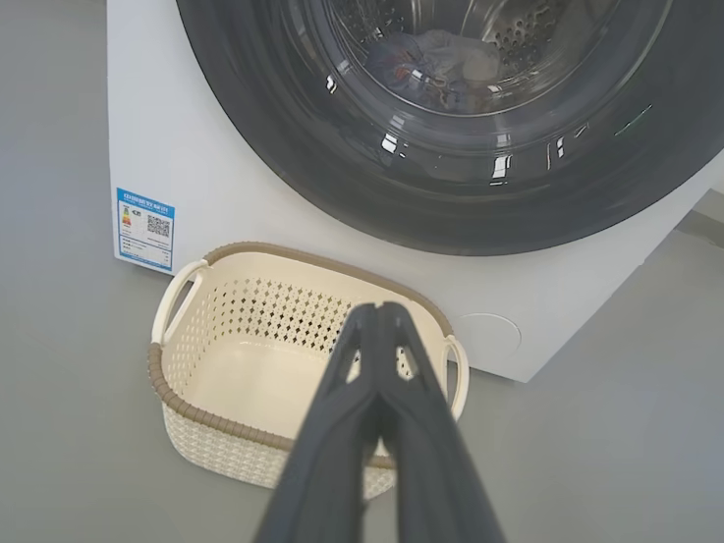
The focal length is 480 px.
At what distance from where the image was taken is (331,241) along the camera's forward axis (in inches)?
21.51

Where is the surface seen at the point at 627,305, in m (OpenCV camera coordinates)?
(0.539, 0.072, 0.947)

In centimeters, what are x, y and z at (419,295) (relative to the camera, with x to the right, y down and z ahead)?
(6.9, 2.8, 56.1)

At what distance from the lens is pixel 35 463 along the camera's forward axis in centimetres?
45.7

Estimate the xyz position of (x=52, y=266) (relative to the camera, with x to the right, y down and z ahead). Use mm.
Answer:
(-375, -6, 604)

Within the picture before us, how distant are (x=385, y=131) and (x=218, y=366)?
335 millimetres

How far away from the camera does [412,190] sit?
447mm

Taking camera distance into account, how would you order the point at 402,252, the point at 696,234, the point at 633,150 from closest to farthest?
the point at 633,150 → the point at 402,252 → the point at 696,234

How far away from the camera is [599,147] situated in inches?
15.55

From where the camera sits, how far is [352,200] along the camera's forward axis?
18.17 inches

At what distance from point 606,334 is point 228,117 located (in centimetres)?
75.3

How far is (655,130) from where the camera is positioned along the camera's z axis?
370mm

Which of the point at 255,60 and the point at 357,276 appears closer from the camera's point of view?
the point at 255,60

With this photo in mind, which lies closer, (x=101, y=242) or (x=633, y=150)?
(x=633, y=150)

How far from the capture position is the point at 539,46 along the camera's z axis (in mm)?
403

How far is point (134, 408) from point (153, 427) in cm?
3.0

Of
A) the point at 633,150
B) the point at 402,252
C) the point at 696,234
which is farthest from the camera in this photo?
the point at 696,234

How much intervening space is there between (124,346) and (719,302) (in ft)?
4.009

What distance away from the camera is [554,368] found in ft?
2.455

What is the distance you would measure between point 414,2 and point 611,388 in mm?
654

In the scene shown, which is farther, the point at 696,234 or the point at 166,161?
the point at 696,234

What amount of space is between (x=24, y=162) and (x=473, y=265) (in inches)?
25.51

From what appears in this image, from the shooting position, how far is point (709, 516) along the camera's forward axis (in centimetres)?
63.4
